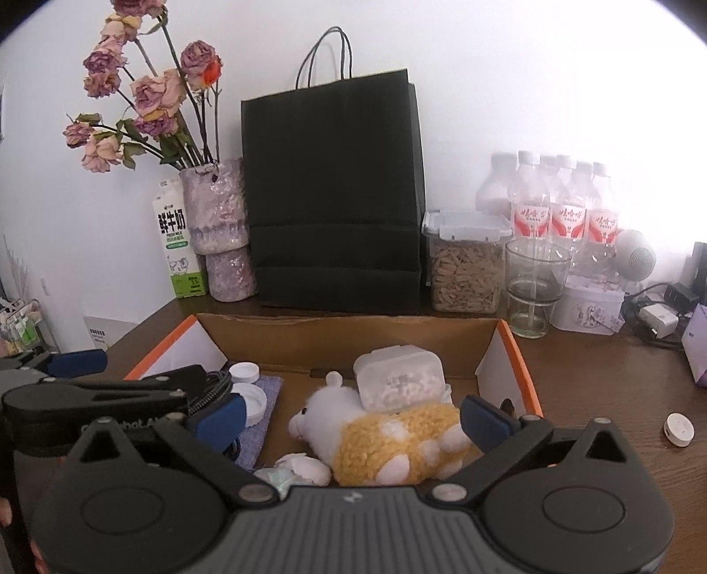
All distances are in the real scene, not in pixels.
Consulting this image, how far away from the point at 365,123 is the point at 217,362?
0.339 m

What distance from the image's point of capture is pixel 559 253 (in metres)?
0.402

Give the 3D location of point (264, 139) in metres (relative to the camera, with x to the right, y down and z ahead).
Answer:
(-0.128, -0.254, 0.404)

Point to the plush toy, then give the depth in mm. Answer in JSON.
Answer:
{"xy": [388, 437], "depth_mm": 194}

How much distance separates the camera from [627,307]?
381 mm

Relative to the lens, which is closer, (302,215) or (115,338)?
(302,215)

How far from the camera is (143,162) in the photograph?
58.5 centimetres

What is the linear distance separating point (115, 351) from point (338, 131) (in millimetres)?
476

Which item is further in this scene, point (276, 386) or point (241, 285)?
point (241, 285)

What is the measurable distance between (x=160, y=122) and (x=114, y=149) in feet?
0.407

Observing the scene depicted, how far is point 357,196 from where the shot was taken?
40.5 centimetres

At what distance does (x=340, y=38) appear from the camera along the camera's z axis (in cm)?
37.7

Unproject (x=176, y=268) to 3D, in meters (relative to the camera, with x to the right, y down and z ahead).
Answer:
(-0.343, -0.098, 0.564)

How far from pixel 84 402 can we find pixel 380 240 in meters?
0.382

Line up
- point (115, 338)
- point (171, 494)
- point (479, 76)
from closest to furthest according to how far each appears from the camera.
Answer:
point (171, 494) < point (479, 76) < point (115, 338)

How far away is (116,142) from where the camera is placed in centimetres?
36.6

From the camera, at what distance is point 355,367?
289mm

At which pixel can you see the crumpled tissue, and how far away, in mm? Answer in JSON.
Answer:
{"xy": [292, 471], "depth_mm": 181}

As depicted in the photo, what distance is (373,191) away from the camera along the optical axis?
15.48 inches
